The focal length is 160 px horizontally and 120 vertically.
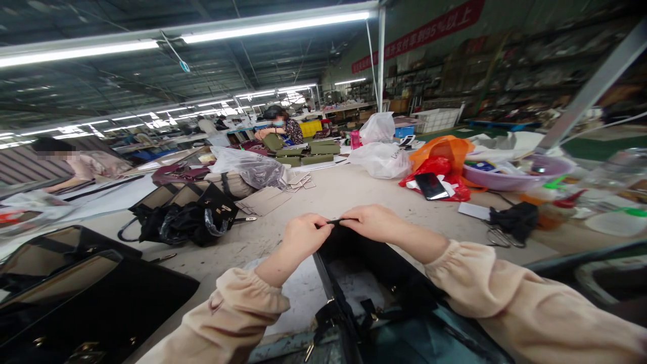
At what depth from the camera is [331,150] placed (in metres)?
1.263

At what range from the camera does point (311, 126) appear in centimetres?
496.2

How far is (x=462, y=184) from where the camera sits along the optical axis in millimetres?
627

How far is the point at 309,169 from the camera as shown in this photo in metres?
1.118

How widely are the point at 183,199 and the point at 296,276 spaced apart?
0.553 m

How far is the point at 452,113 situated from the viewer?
11.220 feet

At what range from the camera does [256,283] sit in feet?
0.690

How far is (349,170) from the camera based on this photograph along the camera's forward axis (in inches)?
37.88

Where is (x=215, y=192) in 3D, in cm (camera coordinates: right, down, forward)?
(-42.8, 3.2, 64.6)

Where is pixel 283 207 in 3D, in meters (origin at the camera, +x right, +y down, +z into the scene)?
(-0.165, 0.128, 0.736)

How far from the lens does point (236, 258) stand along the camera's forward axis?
51.7 cm

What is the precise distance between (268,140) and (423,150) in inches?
53.08

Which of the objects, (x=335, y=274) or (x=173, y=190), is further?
(x=173, y=190)

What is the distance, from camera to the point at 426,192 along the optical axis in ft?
2.082

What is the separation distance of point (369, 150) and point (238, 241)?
0.843 metres

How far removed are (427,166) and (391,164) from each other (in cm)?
14.6

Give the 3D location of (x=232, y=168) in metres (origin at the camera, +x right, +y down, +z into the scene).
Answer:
(-0.405, -0.116, 0.735)

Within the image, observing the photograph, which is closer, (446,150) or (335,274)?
(335,274)

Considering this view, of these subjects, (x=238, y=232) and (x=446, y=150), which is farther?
(x=446, y=150)

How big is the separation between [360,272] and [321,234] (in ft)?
0.861

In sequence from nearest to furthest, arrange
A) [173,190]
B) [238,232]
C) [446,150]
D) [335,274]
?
[335,274], [238,232], [173,190], [446,150]

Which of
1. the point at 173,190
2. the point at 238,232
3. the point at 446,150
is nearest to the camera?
the point at 238,232

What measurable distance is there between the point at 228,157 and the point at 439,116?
4296mm
